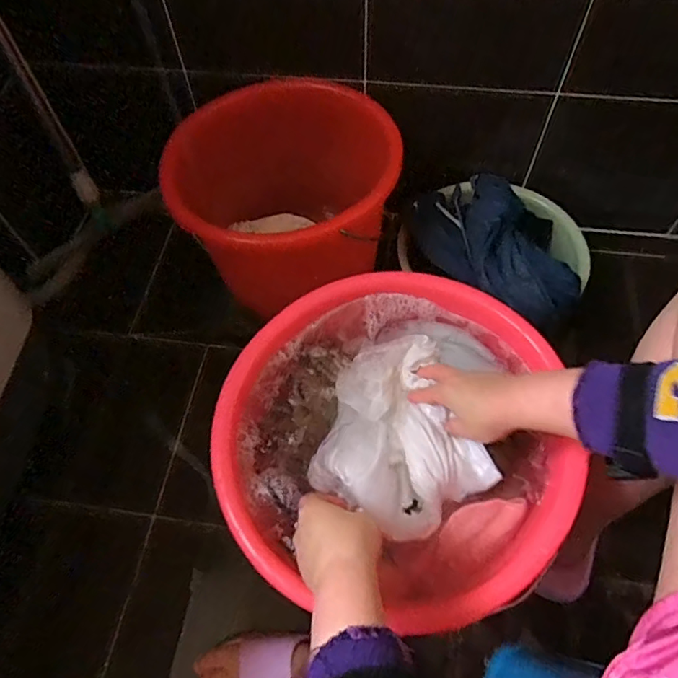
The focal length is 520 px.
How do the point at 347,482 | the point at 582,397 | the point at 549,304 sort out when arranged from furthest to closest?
the point at 549,304 → the point at 347,482 → the point at 582,397

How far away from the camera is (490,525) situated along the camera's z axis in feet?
1.672

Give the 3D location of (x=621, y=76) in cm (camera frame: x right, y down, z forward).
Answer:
(43.9, -40.9, 81.1)

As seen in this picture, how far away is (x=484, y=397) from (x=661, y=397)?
14.0cm

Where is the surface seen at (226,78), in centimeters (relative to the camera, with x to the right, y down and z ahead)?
(-19.8, -46.0, 92.2)

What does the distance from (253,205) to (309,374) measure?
563 mm

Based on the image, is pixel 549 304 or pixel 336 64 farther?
pixel 336 64

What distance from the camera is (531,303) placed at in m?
0.746

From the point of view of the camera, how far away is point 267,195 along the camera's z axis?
101.7 cm

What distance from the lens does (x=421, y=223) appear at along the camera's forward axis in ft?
2.846

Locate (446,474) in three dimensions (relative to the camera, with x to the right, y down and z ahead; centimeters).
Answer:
(10.8, 13.5, 52.1)

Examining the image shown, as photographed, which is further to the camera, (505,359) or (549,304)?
(549,304)

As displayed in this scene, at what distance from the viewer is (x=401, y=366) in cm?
60.4

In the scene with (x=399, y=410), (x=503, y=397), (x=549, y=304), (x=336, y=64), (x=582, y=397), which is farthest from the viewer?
(x=336, y=64)

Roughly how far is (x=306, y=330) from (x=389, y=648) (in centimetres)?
36.4

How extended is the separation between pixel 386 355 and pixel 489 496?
190 mm

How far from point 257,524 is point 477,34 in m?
0.781

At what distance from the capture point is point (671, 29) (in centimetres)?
72.9

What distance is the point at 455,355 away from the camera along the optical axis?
612 mm

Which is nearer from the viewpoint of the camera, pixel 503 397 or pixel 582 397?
pixel 582 397

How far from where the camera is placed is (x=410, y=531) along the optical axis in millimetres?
505

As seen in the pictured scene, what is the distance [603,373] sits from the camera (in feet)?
1.305

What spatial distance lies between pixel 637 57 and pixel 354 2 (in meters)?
0.431
